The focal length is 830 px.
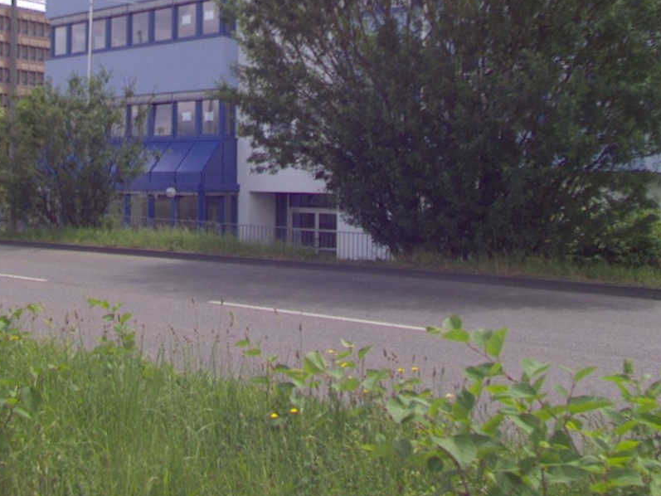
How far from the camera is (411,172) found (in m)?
12.5

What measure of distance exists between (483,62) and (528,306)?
10.9ft

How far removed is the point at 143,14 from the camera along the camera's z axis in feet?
103

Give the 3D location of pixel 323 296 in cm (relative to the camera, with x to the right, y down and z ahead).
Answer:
(-11, 57, 1052)

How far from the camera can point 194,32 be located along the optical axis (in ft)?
116

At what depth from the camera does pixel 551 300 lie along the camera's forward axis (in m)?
10.4

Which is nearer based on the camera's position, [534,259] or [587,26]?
[587,26]

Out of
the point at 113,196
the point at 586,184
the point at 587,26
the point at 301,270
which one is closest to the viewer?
the point at 587,26

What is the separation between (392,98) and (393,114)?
219 millimetres

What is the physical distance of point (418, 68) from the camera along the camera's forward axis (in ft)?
38.4

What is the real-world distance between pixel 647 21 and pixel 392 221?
423cm

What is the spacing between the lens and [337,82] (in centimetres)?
1521

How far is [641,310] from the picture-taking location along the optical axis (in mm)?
9728

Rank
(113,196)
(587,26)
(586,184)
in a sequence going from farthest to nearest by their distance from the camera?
1. (113,196)
2. (586,184)
3. (587,26)

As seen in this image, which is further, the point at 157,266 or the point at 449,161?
the point at 157,266

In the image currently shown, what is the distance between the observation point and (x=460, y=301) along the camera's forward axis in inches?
406

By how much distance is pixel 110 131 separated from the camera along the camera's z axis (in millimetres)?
16703

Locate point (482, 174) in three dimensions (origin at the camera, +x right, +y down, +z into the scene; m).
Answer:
(2.08, -1.02, 12.09)

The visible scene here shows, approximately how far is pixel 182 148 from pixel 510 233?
19650 millimetres

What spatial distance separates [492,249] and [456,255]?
27.5 inches

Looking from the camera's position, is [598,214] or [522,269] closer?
[522,269]

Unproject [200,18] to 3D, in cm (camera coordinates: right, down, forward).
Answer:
(-482, -830, 3004)

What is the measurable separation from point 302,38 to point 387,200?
283cm
